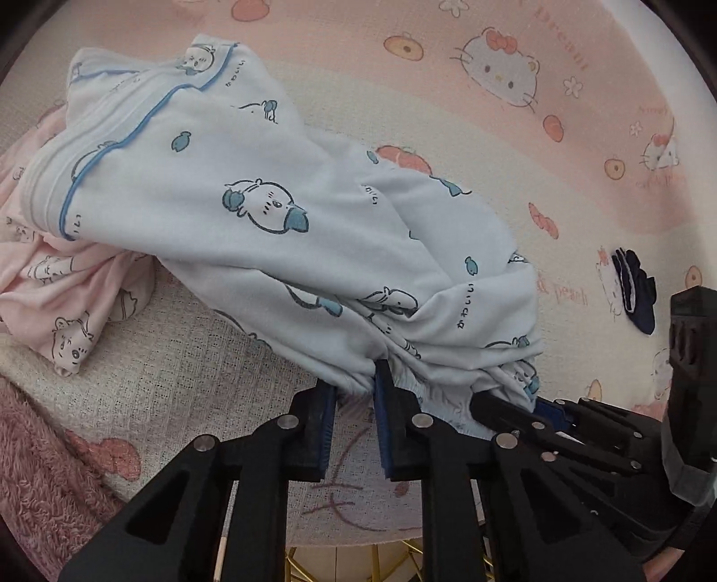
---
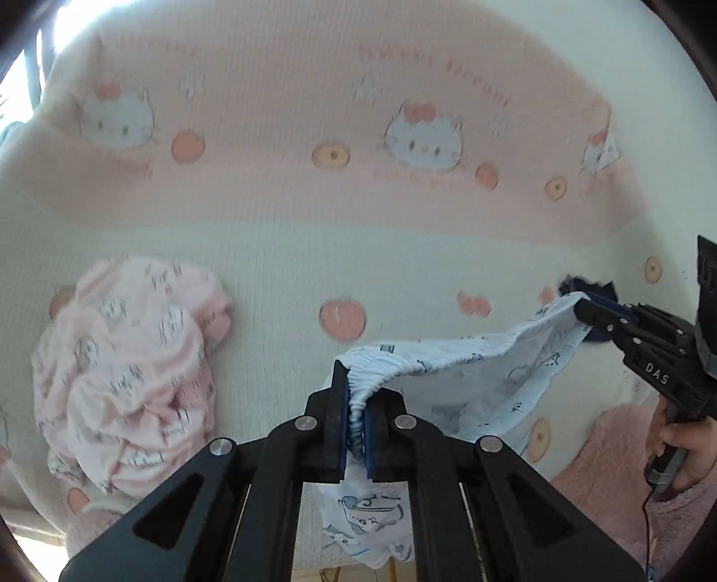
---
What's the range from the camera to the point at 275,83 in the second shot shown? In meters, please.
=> Measured from the camera, the point at 275,83 in the second shot shown is 0.373 metres away.
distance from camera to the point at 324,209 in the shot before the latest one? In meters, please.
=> The point at 324,209 in the shot before the latest one appears at a camera distance of 0.114 metres.
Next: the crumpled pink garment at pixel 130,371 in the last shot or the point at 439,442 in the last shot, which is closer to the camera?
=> Of the crumpled pink garment at pixel 130,371 in the last shot and the point at 439,442 in the last shot, the shallower in depth is the point at 439,442 in the last shot.
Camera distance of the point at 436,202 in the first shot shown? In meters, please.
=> The point at 436,202 in the first shot shown appears at a camera distance of 0.159 metres.
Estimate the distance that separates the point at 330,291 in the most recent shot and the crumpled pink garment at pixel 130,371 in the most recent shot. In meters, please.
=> The segment joining the point at 330,291 in the most recent shot and the crumpled pink garment at pixel 130,371 in the most recent shot has a length of 0.243 metres.
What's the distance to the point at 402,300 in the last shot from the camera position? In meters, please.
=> The point at 402,300 in the last shot lies at roughly 0.346 metres from the camera.
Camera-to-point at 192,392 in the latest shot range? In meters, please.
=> Measured from the camera, the point at 192,392 in the latest shot is 0.201 metres away.
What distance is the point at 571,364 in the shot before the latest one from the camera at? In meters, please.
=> The distance from the camera to the point at 571,364 in the shot before the latest one is 0.202 metres.
